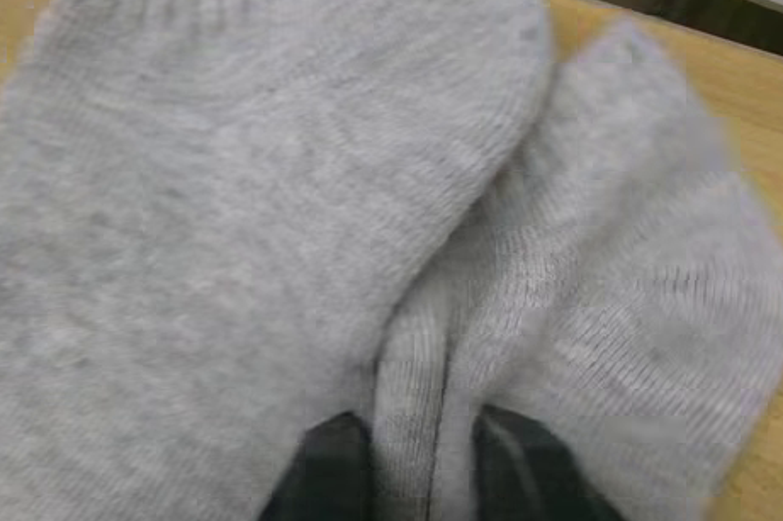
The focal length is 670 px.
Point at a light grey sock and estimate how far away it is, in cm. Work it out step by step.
Pixel: (610, 294)
Edges: (389, 333), (719, 482)
Size in pixels = √((719 - 389)² + (482 - 333)²) = 362 px
Actual size ≈ 5.6 cm
Distance = focal length × actual size / size in pixels = 670 × 5.6 / 362 = 10.4 cm
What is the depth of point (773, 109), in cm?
13.1
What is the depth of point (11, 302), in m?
0.103
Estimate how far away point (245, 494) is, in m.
0.092
